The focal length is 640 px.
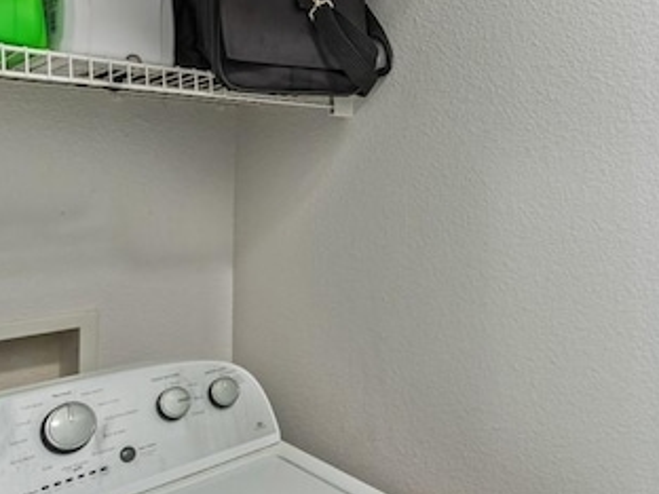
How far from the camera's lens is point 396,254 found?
4.07 feet

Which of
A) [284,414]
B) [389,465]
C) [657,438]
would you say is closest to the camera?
[657,438]

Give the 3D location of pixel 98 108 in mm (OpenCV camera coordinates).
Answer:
(-470, -296, 1436)

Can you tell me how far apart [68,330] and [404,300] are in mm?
706

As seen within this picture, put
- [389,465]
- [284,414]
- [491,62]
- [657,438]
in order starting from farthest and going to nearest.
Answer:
[284,414], [389,465], [491,62], [657,438]

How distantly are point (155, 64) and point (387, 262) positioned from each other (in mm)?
542

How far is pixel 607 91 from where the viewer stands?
880 millimetres

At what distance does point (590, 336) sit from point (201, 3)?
32.8 inches

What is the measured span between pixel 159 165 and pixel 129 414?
1.83 ft

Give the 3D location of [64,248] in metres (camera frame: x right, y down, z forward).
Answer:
(-0.52, -0.01, 1.44)

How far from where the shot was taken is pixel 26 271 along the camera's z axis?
140cm

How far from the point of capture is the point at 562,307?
38.1 inches

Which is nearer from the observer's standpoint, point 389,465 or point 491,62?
point 491,62

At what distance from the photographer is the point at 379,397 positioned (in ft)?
4.28

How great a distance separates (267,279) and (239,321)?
0.17 metres

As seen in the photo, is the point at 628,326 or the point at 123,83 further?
the point at 123,83

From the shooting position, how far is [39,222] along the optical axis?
1.40 metres

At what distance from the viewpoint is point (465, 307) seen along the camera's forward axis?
1119 millimetres

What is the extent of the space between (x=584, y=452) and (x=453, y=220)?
0.43 m

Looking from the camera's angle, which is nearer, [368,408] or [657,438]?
[657,438]

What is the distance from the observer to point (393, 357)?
126 cm

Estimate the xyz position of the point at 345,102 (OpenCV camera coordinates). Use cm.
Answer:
(4, -30, 130)

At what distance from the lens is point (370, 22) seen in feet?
3.96
